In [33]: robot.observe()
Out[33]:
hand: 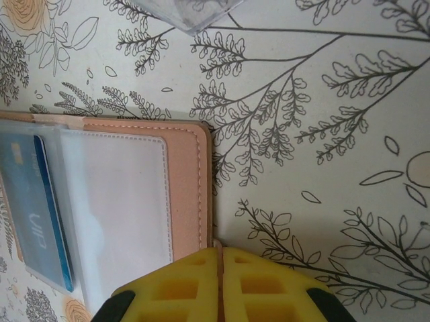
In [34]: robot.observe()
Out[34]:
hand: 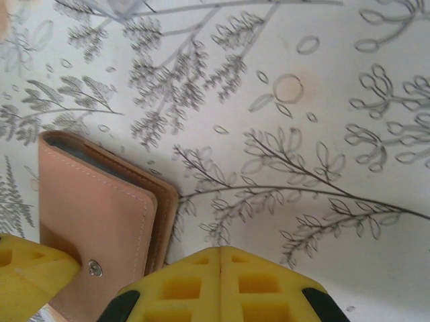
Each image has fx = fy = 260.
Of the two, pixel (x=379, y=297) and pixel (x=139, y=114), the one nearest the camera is pixel (x=379, y=297).
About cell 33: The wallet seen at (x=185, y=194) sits 9.2 cm from the camera.
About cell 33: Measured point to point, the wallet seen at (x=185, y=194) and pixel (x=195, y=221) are 1.0 cm apart.
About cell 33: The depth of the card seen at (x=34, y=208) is 15.6 cm.
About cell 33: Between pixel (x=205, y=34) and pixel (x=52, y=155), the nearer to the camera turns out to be pixel (x=205, y=34).
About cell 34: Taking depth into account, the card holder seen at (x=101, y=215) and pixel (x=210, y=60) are 7.7 cm apart.
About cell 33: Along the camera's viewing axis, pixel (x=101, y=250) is 12.9 cm out.
